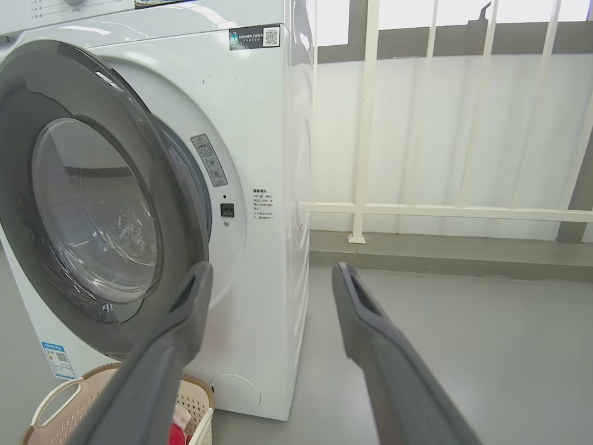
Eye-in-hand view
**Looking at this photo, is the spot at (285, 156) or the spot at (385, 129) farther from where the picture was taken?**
spot at (385, 129)

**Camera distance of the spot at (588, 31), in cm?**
105.9

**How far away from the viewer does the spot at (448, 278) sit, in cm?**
119.5

